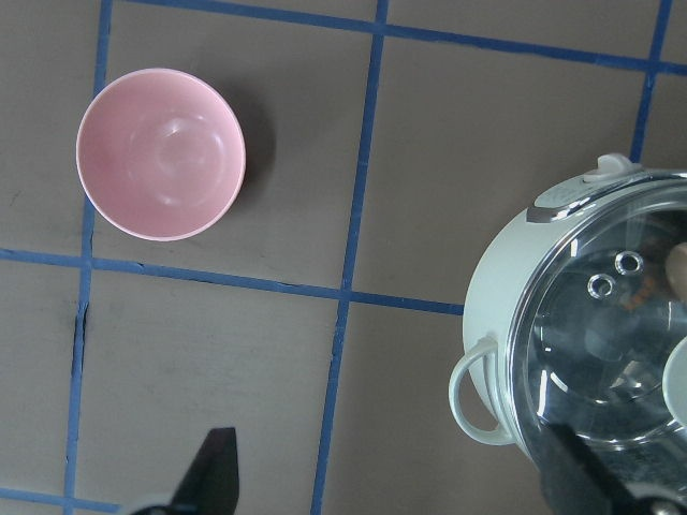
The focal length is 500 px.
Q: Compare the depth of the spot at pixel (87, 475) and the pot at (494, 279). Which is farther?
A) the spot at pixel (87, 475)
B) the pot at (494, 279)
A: A
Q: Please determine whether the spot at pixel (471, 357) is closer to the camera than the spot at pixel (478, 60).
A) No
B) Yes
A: B
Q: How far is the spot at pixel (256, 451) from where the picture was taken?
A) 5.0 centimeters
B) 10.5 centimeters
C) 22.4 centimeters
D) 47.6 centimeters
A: D
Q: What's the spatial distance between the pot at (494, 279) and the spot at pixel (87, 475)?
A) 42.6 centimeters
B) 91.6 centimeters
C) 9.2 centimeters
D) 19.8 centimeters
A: A
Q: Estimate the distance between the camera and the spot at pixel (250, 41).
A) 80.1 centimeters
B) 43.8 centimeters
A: B
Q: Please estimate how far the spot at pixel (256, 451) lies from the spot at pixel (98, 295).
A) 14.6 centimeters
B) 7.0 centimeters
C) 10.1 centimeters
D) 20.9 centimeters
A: D
